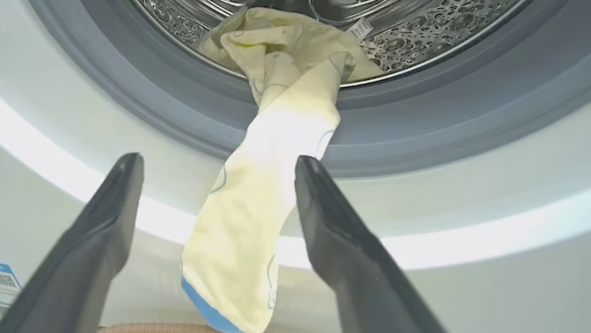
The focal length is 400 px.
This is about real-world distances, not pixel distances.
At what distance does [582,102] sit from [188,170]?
22.1 centimetres

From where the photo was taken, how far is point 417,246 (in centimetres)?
31.4

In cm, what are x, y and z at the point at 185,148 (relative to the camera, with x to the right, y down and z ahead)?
(-6.8, -1.0, 24.0)

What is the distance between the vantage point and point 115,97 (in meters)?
0.21

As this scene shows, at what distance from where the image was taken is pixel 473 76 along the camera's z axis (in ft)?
0.86

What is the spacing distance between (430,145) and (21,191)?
0.875ft

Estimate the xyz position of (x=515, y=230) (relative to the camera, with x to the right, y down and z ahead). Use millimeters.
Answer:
(141, 40, 295)

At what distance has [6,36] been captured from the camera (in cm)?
17.6

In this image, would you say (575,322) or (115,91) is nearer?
(115,91)

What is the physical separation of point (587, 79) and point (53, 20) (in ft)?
0.87

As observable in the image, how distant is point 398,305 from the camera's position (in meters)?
0.07

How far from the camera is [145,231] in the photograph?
0.28 meters

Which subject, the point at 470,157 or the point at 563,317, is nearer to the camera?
the point at 470,157

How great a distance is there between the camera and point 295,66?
0.29 metres

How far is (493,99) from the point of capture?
242 millimetres

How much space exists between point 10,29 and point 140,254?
192 millimetres

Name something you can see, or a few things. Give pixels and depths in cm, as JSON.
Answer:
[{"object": "grey gasket", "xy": [108, 52], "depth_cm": 19.2}]
